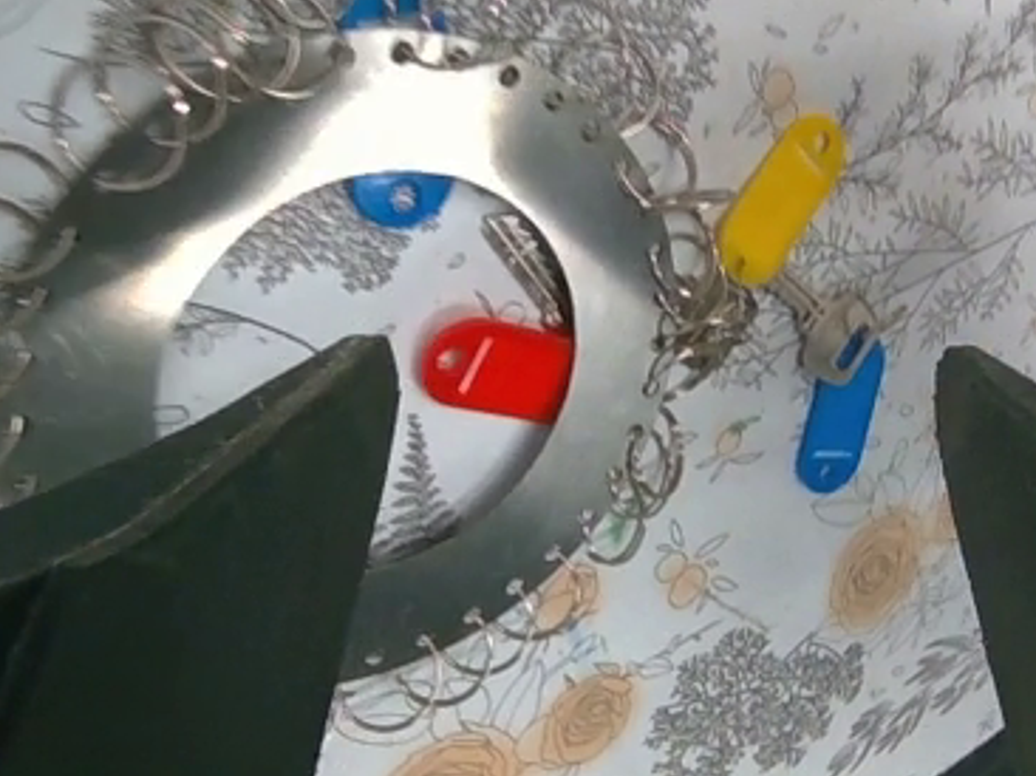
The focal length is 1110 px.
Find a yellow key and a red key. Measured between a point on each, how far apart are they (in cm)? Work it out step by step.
Yellow key: pixel (791, 185), depth ≈ 28.0 cm
Red key: pixel (482, 363), depth ≈ 23.9 cm
Difference across the image ≈ 8.1 cm
Depth difference = 28.0 − 23.9 = 4.1 cm
Distance = √(difference across the image² + depth difference²) = √(8.1² + 4.1²) = 9.1 cm
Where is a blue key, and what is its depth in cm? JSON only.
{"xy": [842, 412], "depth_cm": 31.3}
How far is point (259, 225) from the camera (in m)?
0.21
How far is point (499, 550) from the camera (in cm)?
25.3
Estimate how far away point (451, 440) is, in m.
0.24
